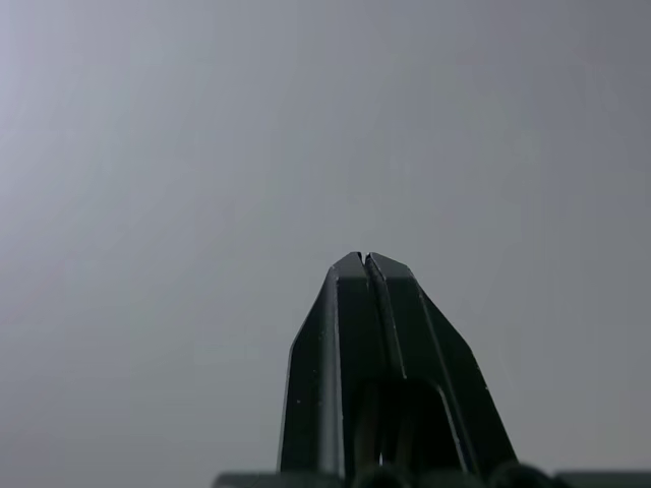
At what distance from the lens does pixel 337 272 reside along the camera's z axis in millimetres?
83

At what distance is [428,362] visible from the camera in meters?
0.064

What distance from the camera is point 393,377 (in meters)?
0.062
